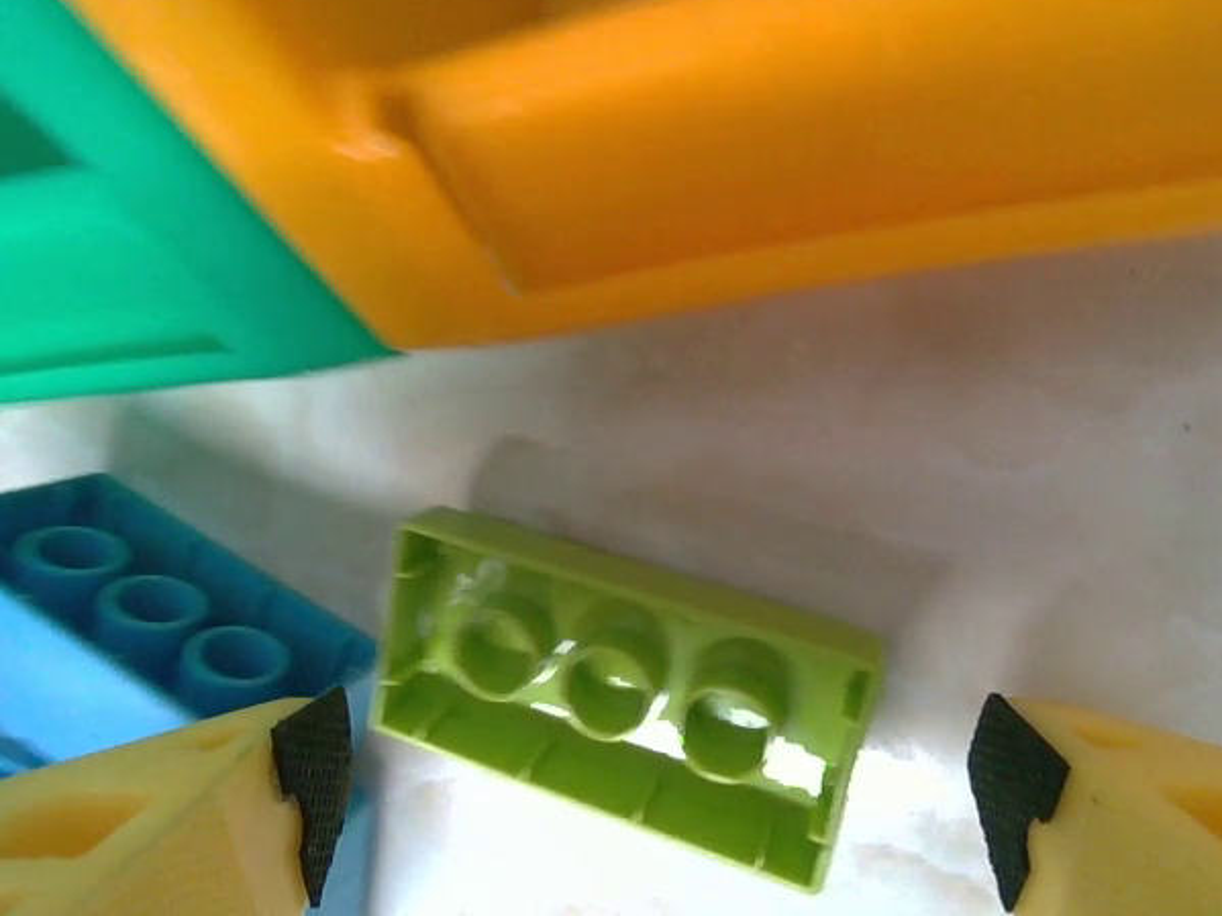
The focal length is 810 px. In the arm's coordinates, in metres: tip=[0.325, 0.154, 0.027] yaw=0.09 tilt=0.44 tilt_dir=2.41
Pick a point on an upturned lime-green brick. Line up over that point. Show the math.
Upturned lime-green brick: pixel (633, 723)
Going straight down, the gripper lands at: (681, 699)
Offset right in the image ≈ -0.006 m
Offset up in the image ≈ -0.003 m
Image right, in the arm's axes = (cos(yaw), sin(yaw)) = (cos(0.09), sin(0.09)) = (0.996, 0.090)
Image up, in the arm's axes = (-sin(yaw), cos(yaw)) = (-0.090, 0.996)
Move = offset right × image right + offset up × image up = -0.006 × (0.996, 0.090) + (-0.003) × (-0.090, 0.996) = (-0.006, -0.004) m
Goal = tip + move = (0.325, 0.154) + (-0.006, -0.004) = (0.319, 0.150) m
Distance to move = √((-0.006)² + (-0.004)²) = 0.007 m
Lined up to begin with (within 0.02 m)? 0.007 < 0.02, so yes
